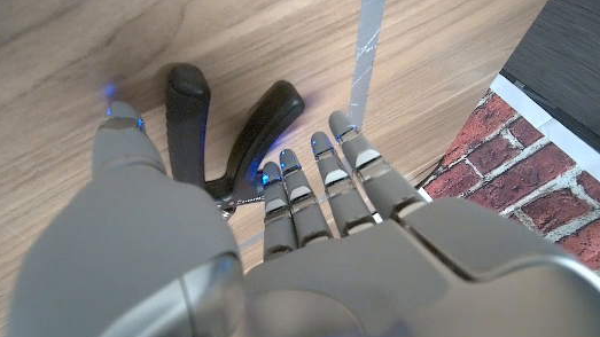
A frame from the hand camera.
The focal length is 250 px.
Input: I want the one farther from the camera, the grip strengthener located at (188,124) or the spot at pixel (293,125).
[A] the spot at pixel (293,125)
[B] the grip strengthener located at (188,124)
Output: A
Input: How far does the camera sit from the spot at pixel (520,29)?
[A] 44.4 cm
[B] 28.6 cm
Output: B
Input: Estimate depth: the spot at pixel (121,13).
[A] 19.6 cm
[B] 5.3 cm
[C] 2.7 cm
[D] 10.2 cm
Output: D
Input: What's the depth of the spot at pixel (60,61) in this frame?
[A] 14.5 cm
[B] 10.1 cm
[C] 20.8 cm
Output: B
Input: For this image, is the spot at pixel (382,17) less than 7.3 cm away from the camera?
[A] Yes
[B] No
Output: B
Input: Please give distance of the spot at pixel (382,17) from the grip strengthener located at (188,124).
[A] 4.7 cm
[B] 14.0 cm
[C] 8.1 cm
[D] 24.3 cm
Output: B
